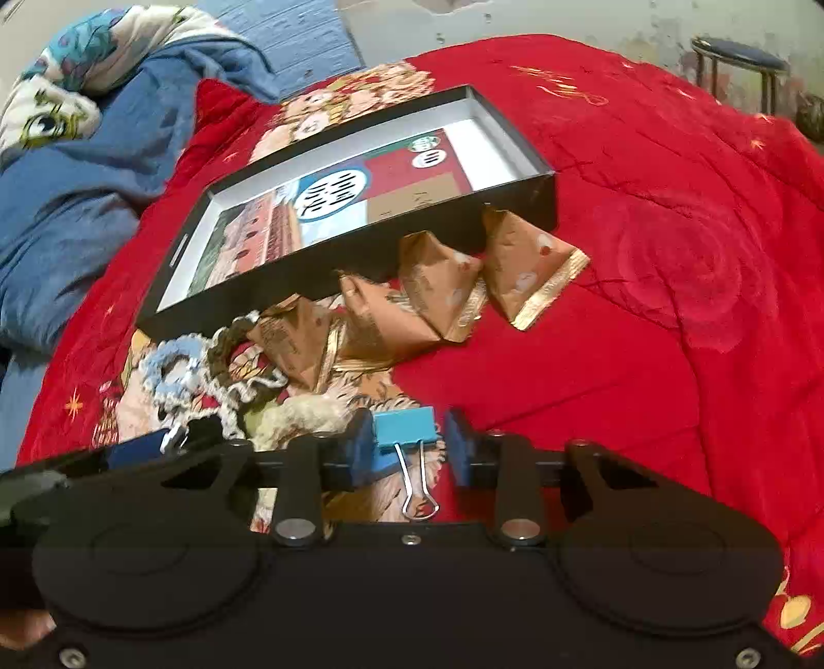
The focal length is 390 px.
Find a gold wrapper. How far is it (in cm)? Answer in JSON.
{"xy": [528, 268], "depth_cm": 17.8}
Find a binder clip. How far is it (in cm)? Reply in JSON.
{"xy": [401, 430], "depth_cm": 15.2}
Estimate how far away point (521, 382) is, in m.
0.17
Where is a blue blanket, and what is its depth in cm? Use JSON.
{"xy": [144, 136], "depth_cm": 54.1}
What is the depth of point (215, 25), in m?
0.59
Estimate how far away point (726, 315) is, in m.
0.14
